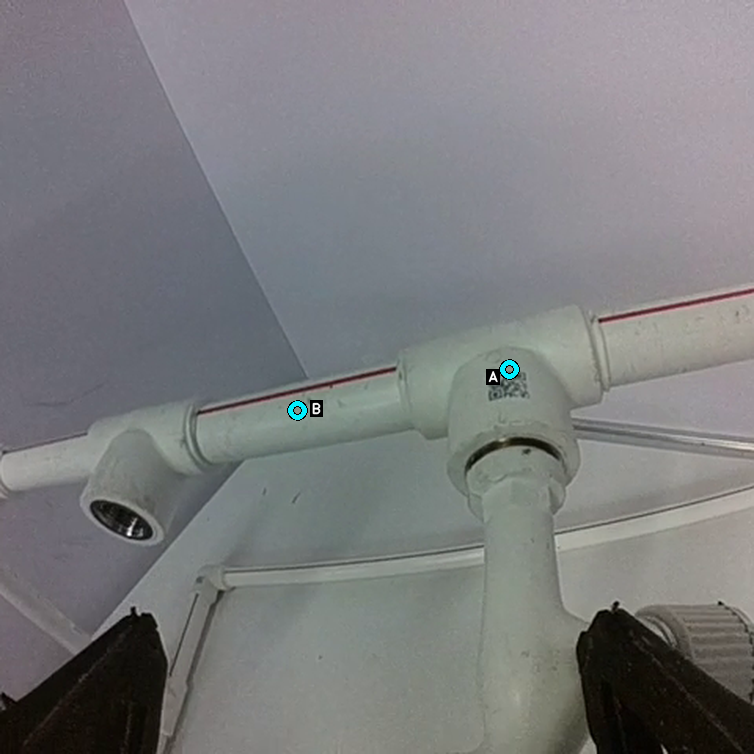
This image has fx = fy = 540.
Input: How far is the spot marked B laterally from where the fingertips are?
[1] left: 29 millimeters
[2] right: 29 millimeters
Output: [1]
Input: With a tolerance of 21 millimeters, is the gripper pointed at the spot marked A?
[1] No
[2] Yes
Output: [1]
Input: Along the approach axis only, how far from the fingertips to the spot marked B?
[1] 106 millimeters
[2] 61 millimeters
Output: [1]
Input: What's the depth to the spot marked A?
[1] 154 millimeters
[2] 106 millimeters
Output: [1]
